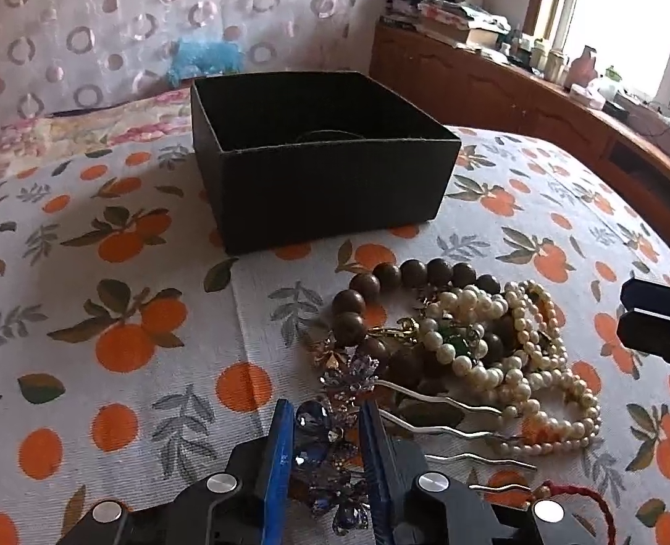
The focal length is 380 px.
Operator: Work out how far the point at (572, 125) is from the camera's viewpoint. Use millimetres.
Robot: Depth: 1094 millimetres.
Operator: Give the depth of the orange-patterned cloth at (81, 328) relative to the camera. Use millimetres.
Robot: Maybe 140 millimetres.
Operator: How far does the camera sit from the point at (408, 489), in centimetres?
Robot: That's 7.4 centimetres.
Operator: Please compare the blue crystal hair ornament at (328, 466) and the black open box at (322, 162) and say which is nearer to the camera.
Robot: Pretty sure it's the blue crystal hair ornament.
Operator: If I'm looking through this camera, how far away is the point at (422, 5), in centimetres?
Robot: 153.9 centimetres from the camera.
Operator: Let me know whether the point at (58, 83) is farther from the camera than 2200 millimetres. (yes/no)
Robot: No.
